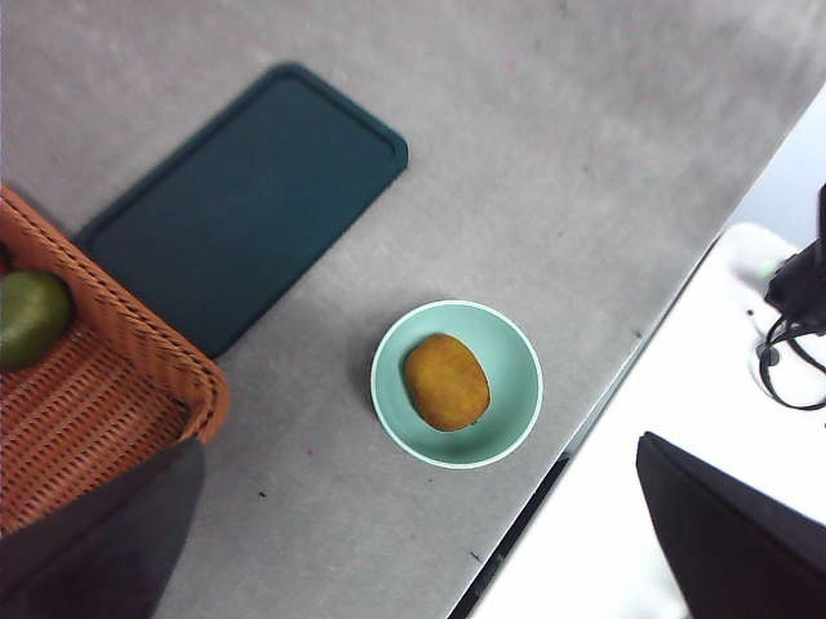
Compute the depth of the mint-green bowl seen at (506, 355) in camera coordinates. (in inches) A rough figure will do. About 17 inches from the camera.
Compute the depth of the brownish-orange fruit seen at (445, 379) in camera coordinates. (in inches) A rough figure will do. About 17 inches from the camera.
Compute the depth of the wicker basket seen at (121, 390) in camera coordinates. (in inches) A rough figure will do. About 17 inches from the camera.
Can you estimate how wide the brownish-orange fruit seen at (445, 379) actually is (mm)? About 56 millimetres across.
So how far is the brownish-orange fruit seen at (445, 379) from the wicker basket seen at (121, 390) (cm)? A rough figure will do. Looks like 24 centimetres.
